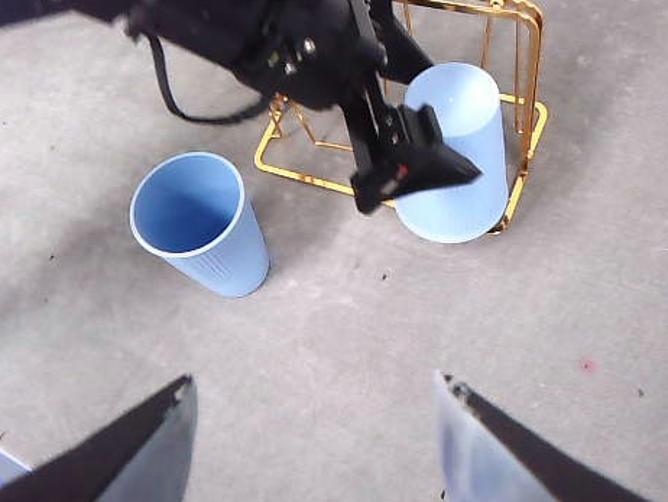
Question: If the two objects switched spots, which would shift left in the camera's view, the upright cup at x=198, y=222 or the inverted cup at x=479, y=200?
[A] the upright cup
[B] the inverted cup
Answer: [B]

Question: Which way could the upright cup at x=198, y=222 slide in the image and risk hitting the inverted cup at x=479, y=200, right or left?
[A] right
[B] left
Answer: [A]

